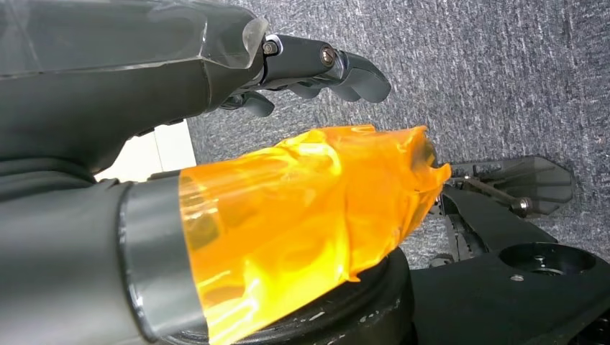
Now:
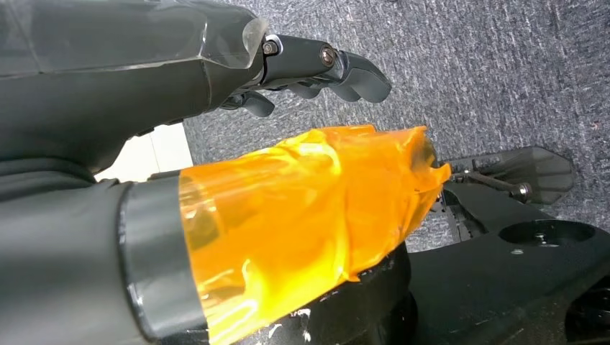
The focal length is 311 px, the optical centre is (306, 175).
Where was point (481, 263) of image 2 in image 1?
[481, 288]
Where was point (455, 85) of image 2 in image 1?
[461, 89]
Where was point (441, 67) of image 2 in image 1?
[448, 70]
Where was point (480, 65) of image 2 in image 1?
[488, 70]
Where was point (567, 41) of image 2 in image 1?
[578, 51]
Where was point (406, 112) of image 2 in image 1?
[410, 112]
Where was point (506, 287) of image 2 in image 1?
[506, 319]
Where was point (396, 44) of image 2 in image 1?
[404, 43]
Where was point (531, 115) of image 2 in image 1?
[536, 124]
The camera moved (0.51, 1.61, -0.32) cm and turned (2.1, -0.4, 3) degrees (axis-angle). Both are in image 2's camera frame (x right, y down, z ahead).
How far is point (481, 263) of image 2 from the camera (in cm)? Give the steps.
Match in image 1: (481, 288)
Lens distortion: small
With the camera's turn undone = (481, 288) rotated by (-2.1, 0.4, -3) degrees = (492, 292)
Parallax in y = 292 − 263 = 29 px
Pixels from centre = 292 − 175 = 117 px
Depth = (focal length × move down − pixels from centre × move ahead) ÷ parallax = (311 × 1.61 − 117 × (-0.32)) ÷ 29 = (500.71 − (-37.44)) ÷ 29 = 538.15 ÷ 29 = 18.6 cm
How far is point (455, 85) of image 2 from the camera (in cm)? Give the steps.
Match in image 1: (461, 89)
Lens distortion: small
With the camera's turn undone = (461, 89) rotated by (-2.1, 0.4, -3) degrees = (458, 93)
Parallax in y = 93 − 85 = 8 px, too small to triangulate
Depth ≈ 62.0 cm
